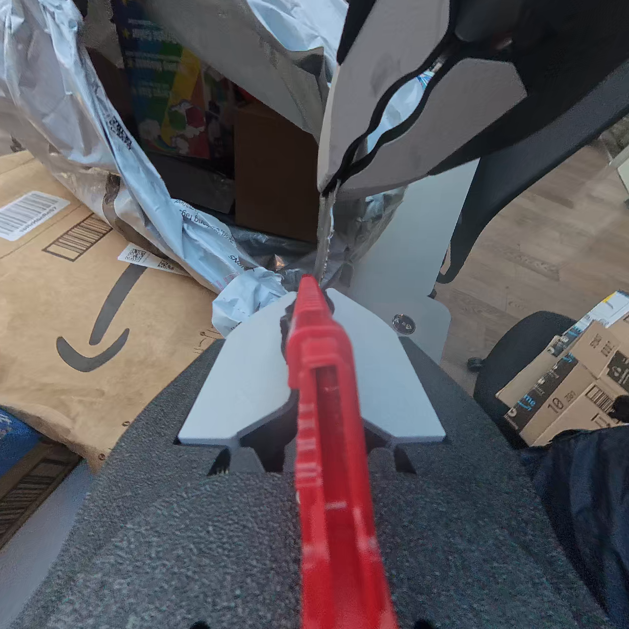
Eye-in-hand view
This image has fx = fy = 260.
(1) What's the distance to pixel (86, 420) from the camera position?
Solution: Approximately 17.8 centimetres.
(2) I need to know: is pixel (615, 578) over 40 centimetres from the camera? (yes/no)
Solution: No
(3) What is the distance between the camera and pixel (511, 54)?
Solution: The camera is 9.2 centimetres from pixel (511, 54).
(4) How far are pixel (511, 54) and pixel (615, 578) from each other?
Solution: approx 32.3 centimetres
